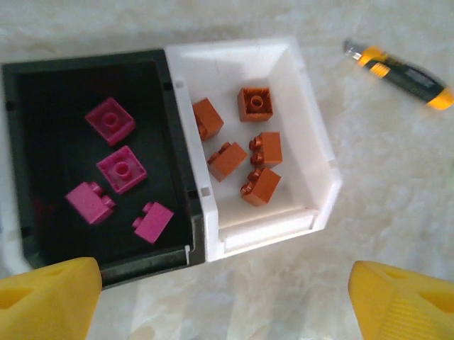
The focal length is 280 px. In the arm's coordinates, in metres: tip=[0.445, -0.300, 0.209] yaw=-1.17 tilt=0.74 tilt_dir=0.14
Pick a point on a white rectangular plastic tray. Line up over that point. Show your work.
White rectangular plastic tray: at (316, 148)
Spot straight below the gripper: (183, 256)
Gap right in the picture: about 0.110 m
Gap up in the picture: about 0.092 m
Picture right, in the arm's axes = (cos(yaw), sin(yaw)) = (cos(-1.17), sin(-1.17)) = (0.390, -0.921)
Picture up, in the arm's axes = (-sin(yaw), cos(yaw)) = (0.921, 0.390)
Move = gap right * picture right + gap up * picture up = 0.110 * (0.390, -0.921) + 0.092 * (0.921, 0.390) = (0.128, -0.065) m
Target = tip + move = (0.445, -0.300) + (0.128, -0.065) = (0.573, -0.365) m
Length of the move = sqrt(0.128^2 + (-0.065)^2) = 0.144 m
Already lined up (within 0.02 m)? 0.144 >= 0.02, so no
